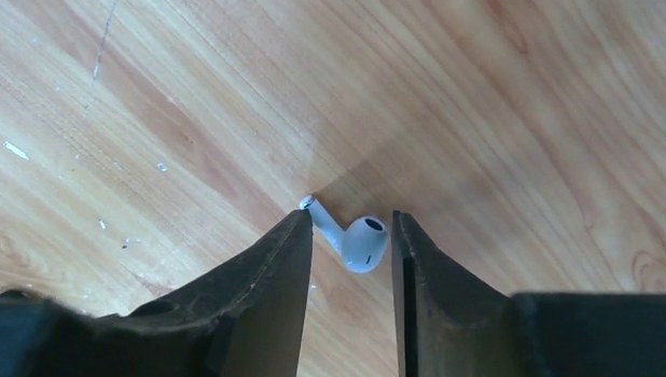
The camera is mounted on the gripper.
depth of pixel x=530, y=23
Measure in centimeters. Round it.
about 11 centimetres
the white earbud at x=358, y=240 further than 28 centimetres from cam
no
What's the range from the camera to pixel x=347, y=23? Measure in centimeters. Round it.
about 12 centimetres
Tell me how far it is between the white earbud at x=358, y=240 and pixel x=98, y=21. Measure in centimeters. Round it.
about 10 centimetres
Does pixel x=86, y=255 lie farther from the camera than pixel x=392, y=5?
yes
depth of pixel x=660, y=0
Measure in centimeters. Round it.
about 11 centimetres
